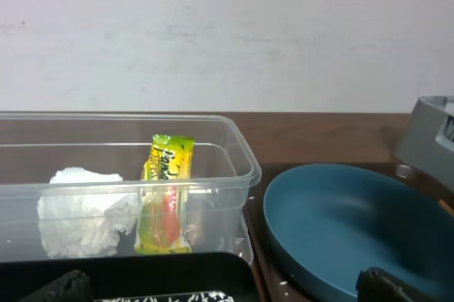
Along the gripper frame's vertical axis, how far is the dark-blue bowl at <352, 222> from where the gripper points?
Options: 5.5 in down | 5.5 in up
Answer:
5.5 in down
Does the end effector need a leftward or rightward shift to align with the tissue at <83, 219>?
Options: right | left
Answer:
left
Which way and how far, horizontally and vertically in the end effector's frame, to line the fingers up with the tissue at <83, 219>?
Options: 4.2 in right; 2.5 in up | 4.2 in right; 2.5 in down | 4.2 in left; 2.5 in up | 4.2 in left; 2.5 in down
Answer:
4.2 in left; 2.5 in down
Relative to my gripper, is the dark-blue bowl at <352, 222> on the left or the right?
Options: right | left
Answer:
right
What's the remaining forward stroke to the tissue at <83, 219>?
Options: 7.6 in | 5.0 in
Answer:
5.0 in
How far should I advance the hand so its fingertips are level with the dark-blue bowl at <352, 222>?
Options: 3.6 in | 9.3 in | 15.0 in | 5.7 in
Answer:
9.3 in
